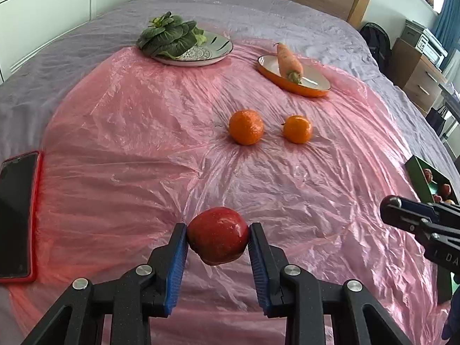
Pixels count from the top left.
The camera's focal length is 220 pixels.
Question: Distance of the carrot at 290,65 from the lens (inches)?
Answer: Approx. 14.4 in.

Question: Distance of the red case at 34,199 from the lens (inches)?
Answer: Approx. 6.6 in.

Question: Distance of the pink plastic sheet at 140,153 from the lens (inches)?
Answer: Approx. 8.3 in.

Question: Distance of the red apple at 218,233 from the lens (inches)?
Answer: Approx. 4.0 in.

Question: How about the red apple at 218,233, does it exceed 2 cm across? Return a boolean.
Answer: True

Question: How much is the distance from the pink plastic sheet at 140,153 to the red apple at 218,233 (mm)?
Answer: Approx. 144 mm.

